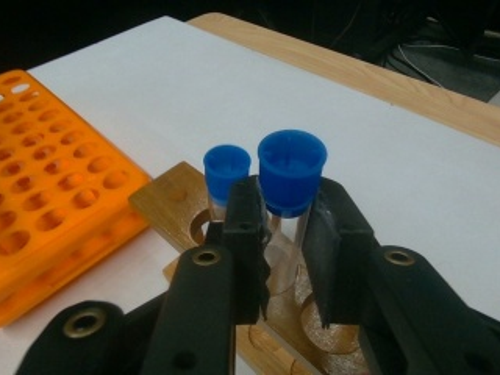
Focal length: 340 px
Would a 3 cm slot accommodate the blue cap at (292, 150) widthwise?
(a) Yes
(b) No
(a) Yes
